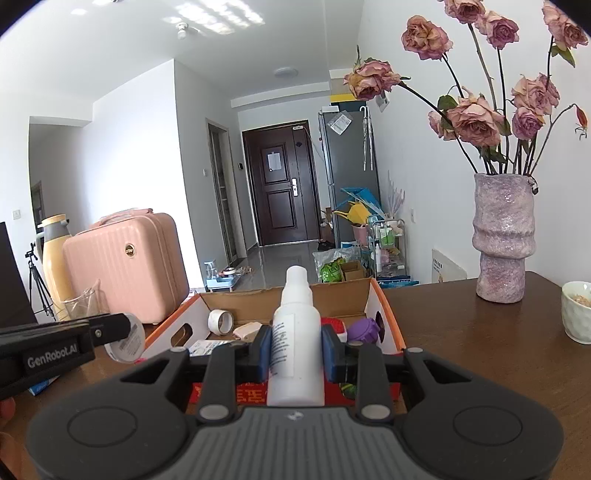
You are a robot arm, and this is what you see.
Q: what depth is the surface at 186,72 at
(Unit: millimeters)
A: 2474
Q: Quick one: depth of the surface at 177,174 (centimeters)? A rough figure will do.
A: 258
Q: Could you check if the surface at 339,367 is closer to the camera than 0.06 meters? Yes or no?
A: no
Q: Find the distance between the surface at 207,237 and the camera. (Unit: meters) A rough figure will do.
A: 3.16
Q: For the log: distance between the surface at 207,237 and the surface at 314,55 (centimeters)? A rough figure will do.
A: 269
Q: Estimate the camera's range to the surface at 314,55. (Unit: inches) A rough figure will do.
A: 106
